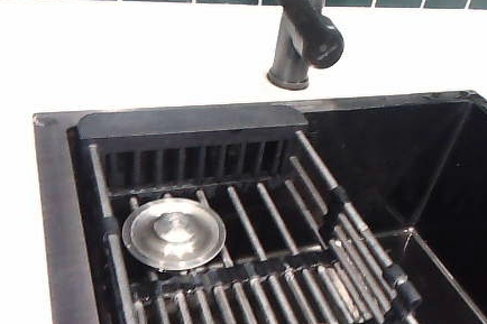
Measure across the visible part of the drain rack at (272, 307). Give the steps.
Physical size ≈ 19.9 cm
Edge pixels: (115, 305), (388, 255)
Apparent size = √((388 - 115)² + (305 - 255)²) = 278 px
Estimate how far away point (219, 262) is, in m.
0.443
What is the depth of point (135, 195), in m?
0.477
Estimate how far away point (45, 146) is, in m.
0.405
